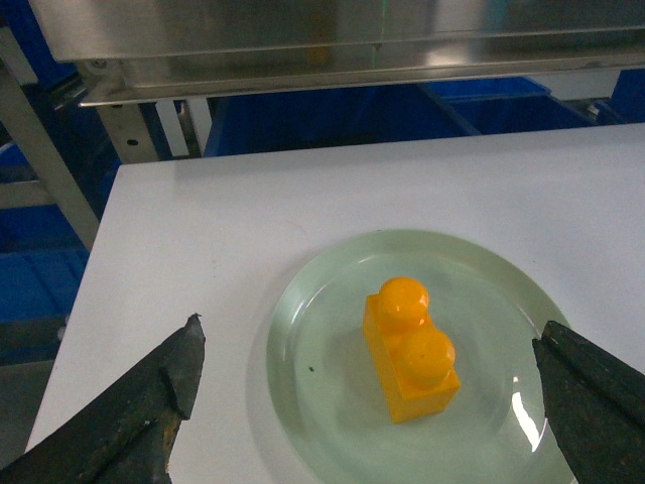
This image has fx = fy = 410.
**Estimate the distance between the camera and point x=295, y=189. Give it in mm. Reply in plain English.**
Point x=295, y=189 lies at roughly 366 mm from the camera.

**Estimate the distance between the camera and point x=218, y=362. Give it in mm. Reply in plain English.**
Point x=218, y=362 lies at roughly 251 mm from the camera.

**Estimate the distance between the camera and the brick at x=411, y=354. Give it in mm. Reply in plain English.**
The brick at x=411, y=354 lies at roughly 191 mm from the camera.

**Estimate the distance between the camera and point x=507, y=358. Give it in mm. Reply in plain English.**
Point x=507, y=358 lies at roughly 248 mm from the camera.

